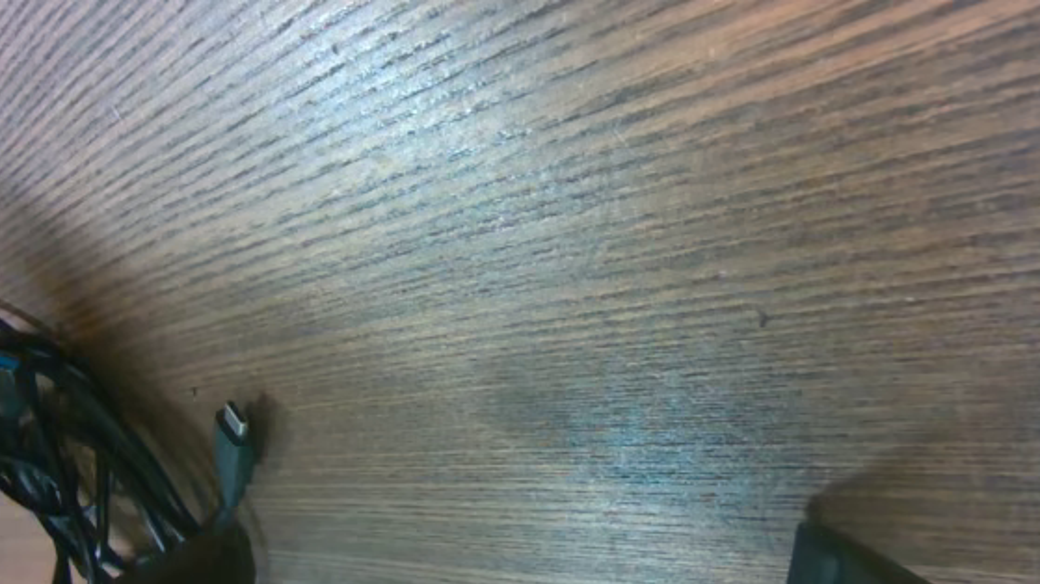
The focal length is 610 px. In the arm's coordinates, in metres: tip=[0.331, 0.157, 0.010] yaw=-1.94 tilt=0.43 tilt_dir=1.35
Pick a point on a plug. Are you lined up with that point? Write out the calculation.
Plug: pixel (235, 438)
Going straight down, the gripper lands at: (580, 468)
Gap right in the picture ≈ -0.095 m
Gap up in the picture ≈ -0.023 m, ignoring height (the point only appears above the landing spot because of the viewpoint)
Picture right, in the arm's axes = (cos(yaw), sin(yaw)) = (cos(-1.94), sin(-1.94)) = (-0.361, -0.933)
Picture up, in the arm's axes = (-sin(yaw), cos(yaw)) = (0.933, -0.361)
Move = gap right · picture right + gap up · picture up = -0.095 · (-0.361, -0.933) + (-0.023) · (0.933, -0.361) = (0.013, 0.097) m
Goal = tip + move = (0.331, 0.157) + (0.013, 0.097) = (0.344, 0.254) m
Length of the move = √(0.013² + 0.097²) = 0.098 m
Lined up (within 0.02 m)? 0.098 ≥ 0.02, so no
